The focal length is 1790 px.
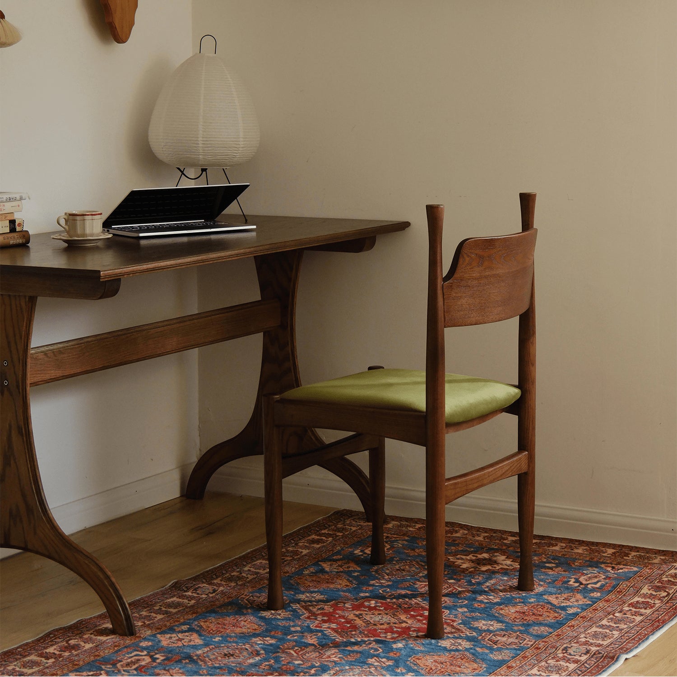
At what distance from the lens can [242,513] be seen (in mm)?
5582

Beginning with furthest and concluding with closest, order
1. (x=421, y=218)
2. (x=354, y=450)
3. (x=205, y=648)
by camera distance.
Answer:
(x=421, y=218) → (x=354, y=450) → (x=205, y=648)

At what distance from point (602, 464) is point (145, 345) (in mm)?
1332

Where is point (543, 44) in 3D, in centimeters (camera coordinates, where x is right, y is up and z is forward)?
(56, 81, 494)

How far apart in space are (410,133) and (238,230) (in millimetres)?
787

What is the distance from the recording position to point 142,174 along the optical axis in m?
5.59

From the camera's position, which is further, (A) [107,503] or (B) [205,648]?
(A) [107,503]

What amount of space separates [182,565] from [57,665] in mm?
1092

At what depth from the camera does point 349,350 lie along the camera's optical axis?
18.6ft

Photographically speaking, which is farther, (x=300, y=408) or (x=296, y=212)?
(x=296, y=212)

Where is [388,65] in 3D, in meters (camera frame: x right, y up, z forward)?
(0.15, 0.81, 5.33)

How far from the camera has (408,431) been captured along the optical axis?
3.81 metres

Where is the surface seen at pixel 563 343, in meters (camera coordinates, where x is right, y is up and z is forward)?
(0.63, -0.01, 5.07)

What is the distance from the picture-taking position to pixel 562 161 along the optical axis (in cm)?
497

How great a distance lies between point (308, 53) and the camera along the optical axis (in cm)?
556

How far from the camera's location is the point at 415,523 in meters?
5.38

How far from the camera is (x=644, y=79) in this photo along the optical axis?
473 cm

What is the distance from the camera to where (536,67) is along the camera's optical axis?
4970mm

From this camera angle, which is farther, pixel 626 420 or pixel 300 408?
pixel 626 420

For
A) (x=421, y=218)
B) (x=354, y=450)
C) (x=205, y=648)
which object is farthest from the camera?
(x=421, y=218)

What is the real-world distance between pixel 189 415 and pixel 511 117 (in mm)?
1682

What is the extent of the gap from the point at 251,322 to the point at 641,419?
1194 mm

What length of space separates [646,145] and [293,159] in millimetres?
1336
